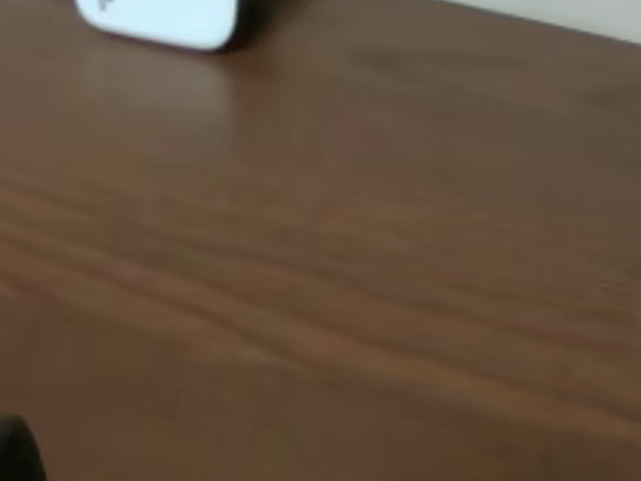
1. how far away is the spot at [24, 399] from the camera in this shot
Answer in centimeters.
32.2 centimeters, roughly.
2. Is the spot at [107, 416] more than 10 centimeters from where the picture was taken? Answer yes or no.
yes
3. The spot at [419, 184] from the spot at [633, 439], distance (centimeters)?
About 16.3 centimeters, straight-line.
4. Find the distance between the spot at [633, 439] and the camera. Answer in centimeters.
About 31.7 centimeters from the camera.
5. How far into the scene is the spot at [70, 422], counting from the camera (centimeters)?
Looks like 31.6 centimeters.
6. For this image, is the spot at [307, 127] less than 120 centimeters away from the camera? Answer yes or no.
yes
